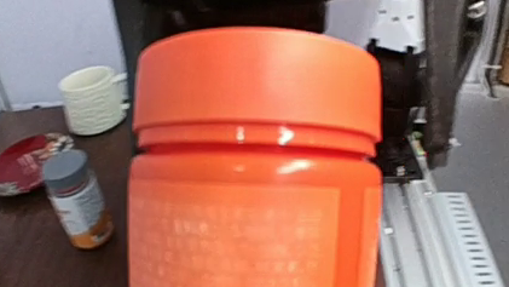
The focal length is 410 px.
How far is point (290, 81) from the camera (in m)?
0.061
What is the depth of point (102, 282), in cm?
41.5
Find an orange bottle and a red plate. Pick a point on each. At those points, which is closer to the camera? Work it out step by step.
Orange bottle: pixel (256, 185), depth ~ 6.1 cm
Red plate: pixel (15, 173), depth ~ 57.3 cm
Compare the depths: 6.1 < 57.3
Closer: orange bottle
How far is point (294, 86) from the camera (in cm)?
6.1
